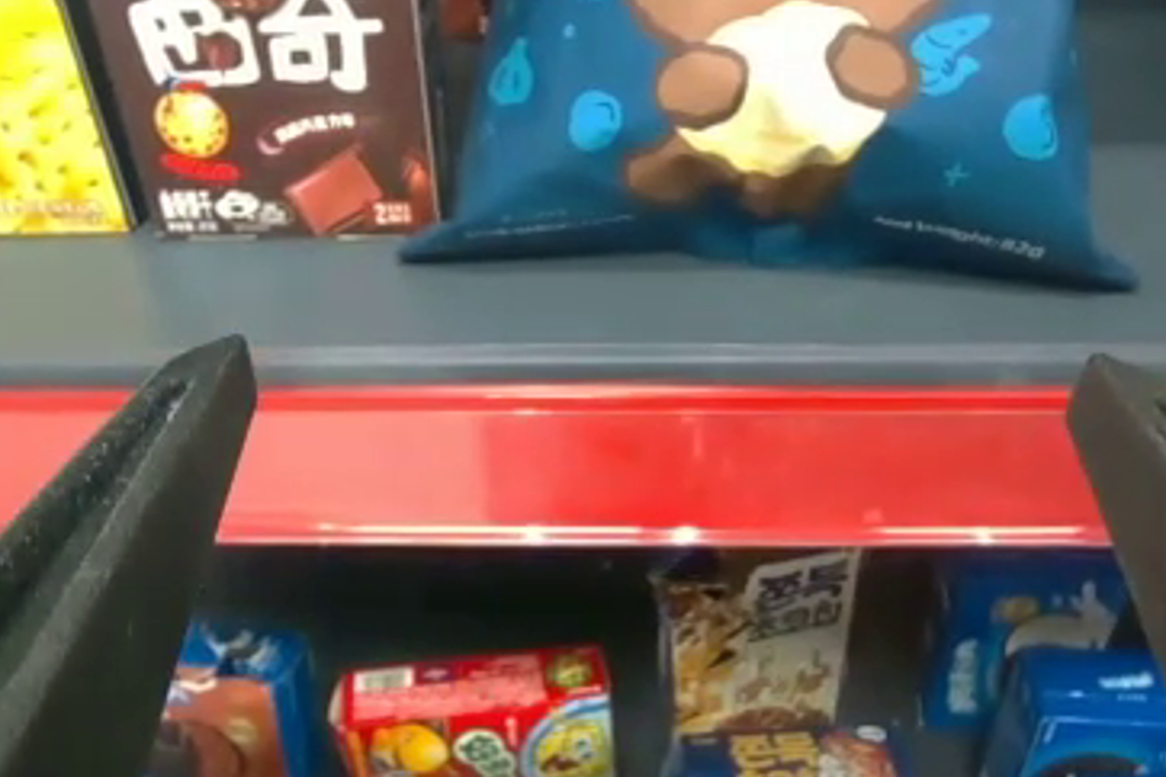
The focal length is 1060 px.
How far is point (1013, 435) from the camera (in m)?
0.270
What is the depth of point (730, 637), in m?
0.620
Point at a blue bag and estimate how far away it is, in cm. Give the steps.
Pixel: (782, 91)
Edge pixels: (488, 45), (1072, 70)
Apparent size = sqrt((1072 - 488)^2 + (70 - 45)^2) = 585 px
True size: about 15.5 cm
Distance = focal length * true size / apparent size = 1060 * 15.5 / 585 = 28.1 cm
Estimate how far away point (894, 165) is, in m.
0.273
